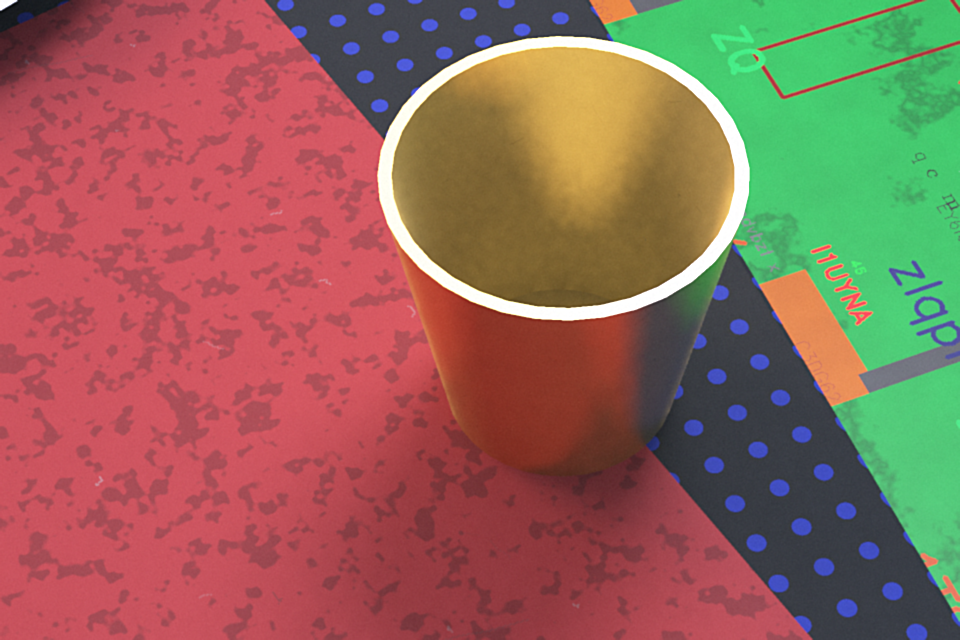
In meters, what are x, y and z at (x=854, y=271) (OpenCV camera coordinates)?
(0.261, -0.034, 1.509)

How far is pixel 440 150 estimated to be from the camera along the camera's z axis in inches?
21.27

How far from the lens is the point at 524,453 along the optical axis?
1.815 ft

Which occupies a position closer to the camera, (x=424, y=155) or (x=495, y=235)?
(x=424, y=155)

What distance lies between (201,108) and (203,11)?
0.132 ft

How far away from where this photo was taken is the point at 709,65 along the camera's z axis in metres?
1.628

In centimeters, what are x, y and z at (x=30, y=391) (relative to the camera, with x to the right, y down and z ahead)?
(-12.1, 1.9, 58.2)

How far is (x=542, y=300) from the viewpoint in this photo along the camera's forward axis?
1.941 ft

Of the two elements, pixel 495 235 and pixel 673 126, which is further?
pixel 495 235

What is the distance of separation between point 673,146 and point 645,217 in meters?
0.028

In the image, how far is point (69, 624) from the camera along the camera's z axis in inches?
21.24

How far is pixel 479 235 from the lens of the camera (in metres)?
0.570

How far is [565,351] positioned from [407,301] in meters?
0.106

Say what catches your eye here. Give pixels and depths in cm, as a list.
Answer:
- cup (562, 226): 57.7 cm

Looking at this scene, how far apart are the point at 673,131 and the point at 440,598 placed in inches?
5.13

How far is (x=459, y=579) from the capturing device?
1.787 feet

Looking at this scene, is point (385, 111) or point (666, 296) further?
point (385, 111)

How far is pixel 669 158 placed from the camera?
1.788 feet
